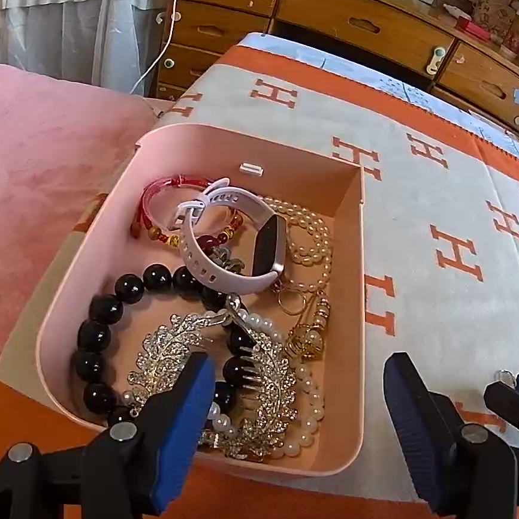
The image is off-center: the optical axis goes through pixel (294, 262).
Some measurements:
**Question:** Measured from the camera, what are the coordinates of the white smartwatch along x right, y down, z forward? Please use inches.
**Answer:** (-0.5, -1.0, 8.2)

